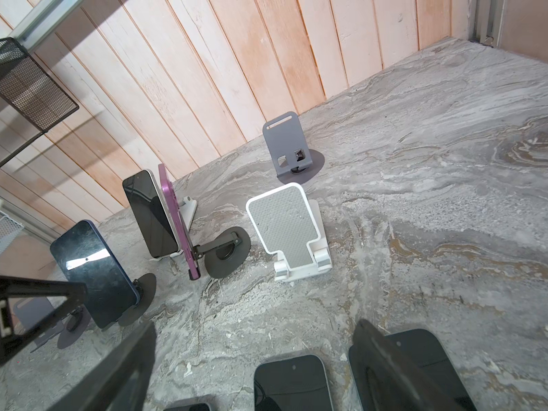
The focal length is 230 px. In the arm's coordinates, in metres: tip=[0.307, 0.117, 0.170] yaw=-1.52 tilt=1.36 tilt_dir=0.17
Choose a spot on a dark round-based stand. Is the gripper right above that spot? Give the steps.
Dark round-based stand: at (225, 252)
Where the gripper would land: (349, 405)
Gap right in the image ≈ -0.129 m
Gap up in the image ≈ 0.184 m
Image right, in the arm's axes = (cos(yaw), sin(yaw)) = (cos(-1.52), sin(-1.52)) = (0.051, -0.999)
Image up, in the arm's axes = (-sin(yaw), cos(yaw)) = (0.999, 0.051)
Move = gap right * image right + gap up * image up = -0.129 * (0.051, -0.999) + 0.184 * (0.999, 0.051) = (0.177, 0.138) m
Target = tip + move = (0.307, 0.117) + (0.177, 0.138) = (0.484, 0.255) m
Length of the move = sqrt(0.177^2 + 0.138^2) = 0.224 m
Lined up (within 0.02 m)? 0.224 >= 0.02, so no
